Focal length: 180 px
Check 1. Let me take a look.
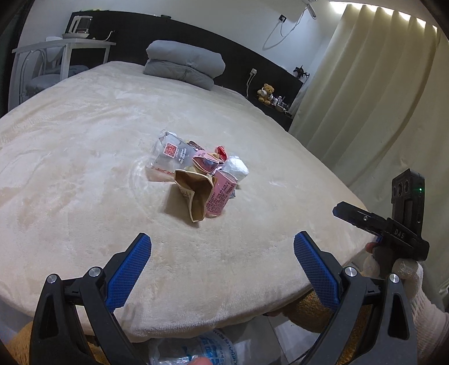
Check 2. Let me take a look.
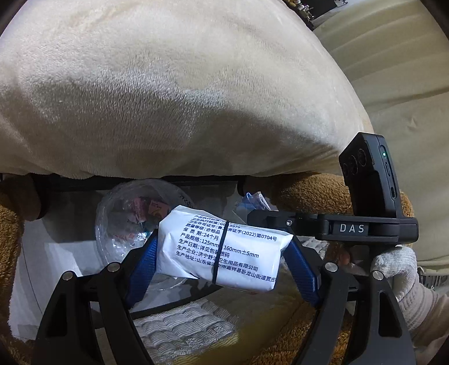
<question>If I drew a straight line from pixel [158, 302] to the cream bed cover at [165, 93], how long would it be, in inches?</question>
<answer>21.0 in</answer>
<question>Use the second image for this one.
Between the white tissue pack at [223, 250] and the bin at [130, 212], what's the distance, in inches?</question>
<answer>16.2 in</answer>
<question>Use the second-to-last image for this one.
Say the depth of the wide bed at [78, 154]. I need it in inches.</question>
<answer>9.2 in</answer>
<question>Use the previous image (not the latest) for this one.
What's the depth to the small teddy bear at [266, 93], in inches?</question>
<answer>77.5 in</answer>
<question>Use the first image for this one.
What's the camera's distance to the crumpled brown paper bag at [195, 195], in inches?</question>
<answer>9.3 in</answer>
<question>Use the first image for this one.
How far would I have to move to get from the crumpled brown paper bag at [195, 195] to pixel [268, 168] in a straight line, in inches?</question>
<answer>13.2 in</answer>
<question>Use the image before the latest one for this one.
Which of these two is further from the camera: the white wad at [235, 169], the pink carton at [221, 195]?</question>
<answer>The white wad</answer>
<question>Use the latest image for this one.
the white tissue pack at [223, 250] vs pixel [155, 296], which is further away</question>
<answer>Pixel [155, 296]</answer>
